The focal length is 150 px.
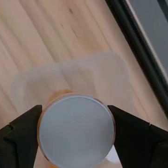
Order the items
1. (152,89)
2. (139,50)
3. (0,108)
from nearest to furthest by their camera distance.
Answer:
(0,108), (139,50), (152,89)

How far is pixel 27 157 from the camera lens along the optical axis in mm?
70

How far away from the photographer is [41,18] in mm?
237

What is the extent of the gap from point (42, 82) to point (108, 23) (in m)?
0.16

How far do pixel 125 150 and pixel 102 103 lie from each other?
28mm

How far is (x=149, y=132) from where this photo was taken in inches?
2.75

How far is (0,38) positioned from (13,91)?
0.277 feet

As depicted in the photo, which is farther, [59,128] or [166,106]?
[166,106]

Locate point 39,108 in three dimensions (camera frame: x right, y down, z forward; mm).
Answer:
(-29, 16, 94)

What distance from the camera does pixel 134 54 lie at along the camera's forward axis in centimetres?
28.9

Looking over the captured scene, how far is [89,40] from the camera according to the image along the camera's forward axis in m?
0.26

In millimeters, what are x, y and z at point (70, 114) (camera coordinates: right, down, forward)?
(-8, 17, 84)

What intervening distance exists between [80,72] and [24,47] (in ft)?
0.33

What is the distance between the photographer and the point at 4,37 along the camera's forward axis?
0.715ft

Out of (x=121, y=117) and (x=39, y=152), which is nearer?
(x=121, y=117)

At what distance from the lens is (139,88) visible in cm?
29.4

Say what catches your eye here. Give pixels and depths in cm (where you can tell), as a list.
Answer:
- clear tub (100,70)
- white cap (75,128): 8.5 cm

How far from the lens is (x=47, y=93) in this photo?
0.784 feet
